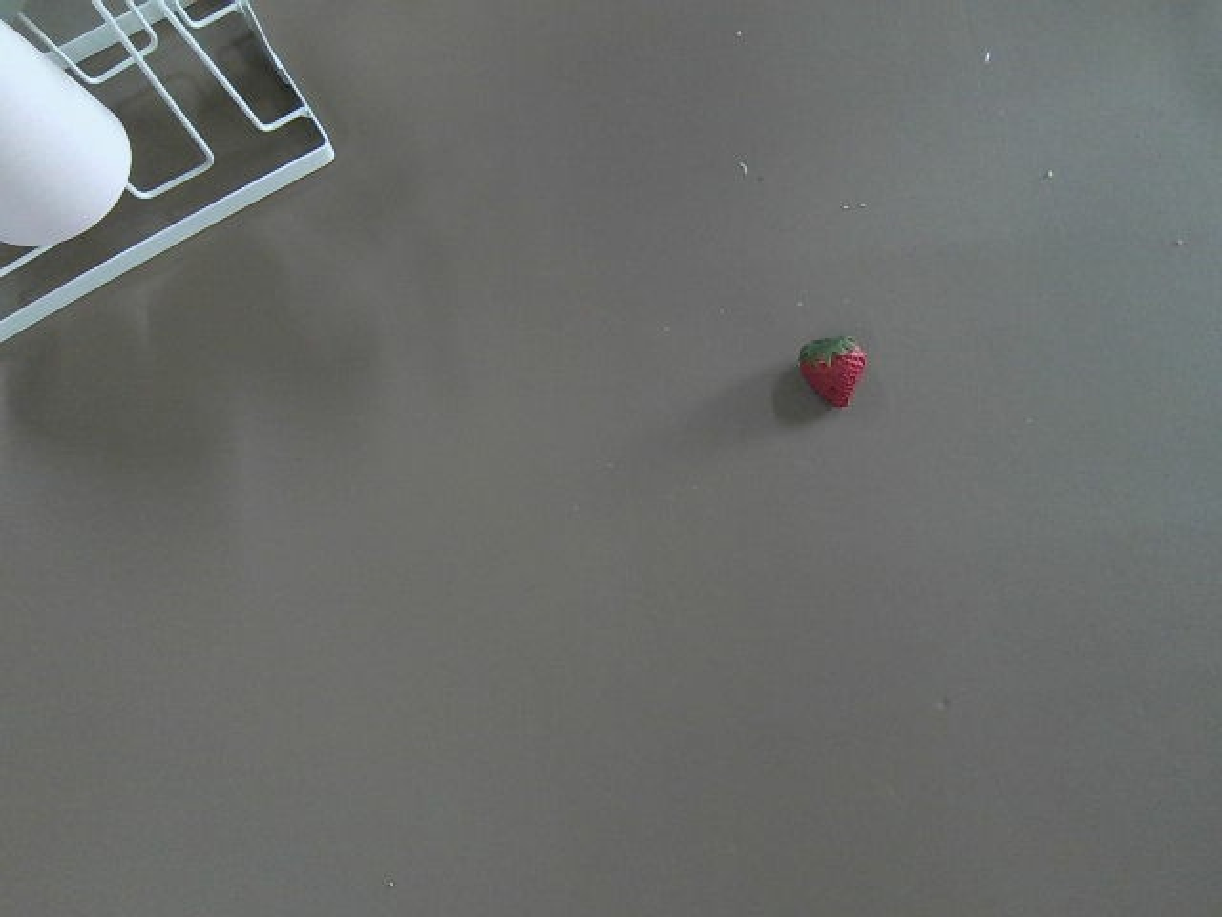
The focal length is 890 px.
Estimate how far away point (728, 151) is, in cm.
49.7
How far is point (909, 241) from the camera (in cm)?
49.0
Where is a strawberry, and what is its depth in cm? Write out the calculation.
Position in the image: (829, 362)
Endpoints: (811, 342), (855, 385)
Apparent span = sqrt((855 - 811)**2 + (385 - 342)**2) = 62 px
True span ~ 3.1 cm
Depth = focal length * true span / apparent span = 890 * 3.1 / 62 = 44.5 cm
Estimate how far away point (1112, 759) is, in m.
0.435
